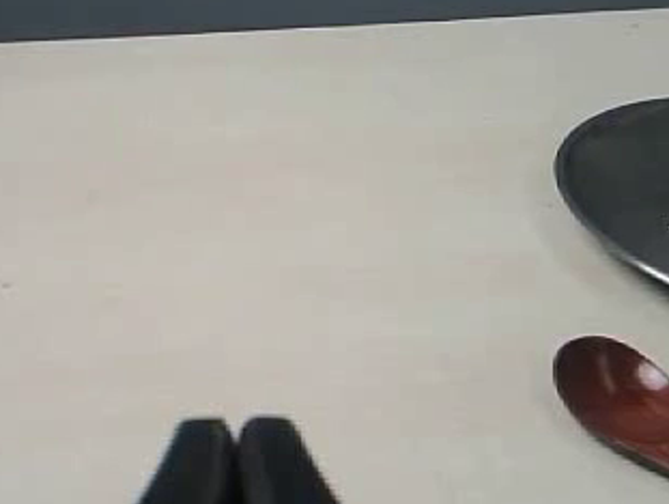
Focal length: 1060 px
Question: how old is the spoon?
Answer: Can't tell the spoon's age from a photo.

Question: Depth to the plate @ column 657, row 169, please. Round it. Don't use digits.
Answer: twenty-one inches

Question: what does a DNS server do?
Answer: Translates domain names into IP addresses

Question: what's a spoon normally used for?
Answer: Eating, stirring or scooping food

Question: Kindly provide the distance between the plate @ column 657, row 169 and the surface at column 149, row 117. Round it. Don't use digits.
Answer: ten inches

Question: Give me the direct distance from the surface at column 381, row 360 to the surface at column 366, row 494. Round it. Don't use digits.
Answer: three inches

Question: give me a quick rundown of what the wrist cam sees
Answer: A pale, light-coloured tabletop fills most of the view, with a dark strip beyond its far edge. On the right, a dark round dish and a glossy reddish-brown spoon are both cut off by the frame. The tips of two dark gripper fingers show at the bottom, close together.

